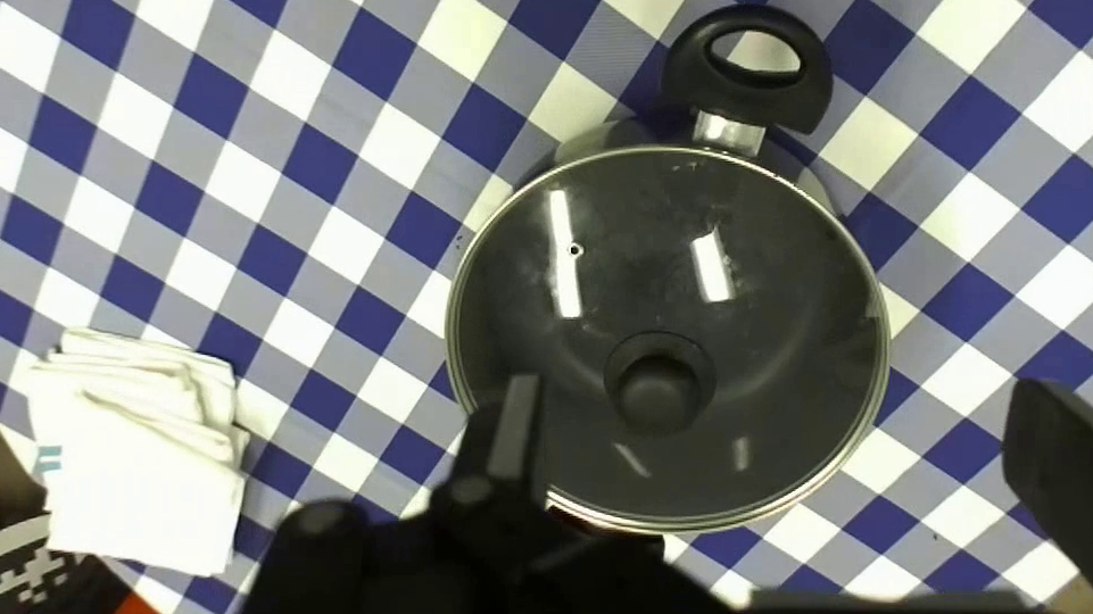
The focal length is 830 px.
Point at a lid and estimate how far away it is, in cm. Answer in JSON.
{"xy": [776, 334], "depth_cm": 47.3}
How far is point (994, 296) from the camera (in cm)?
54.6
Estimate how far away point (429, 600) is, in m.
0.11
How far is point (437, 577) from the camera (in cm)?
11.2
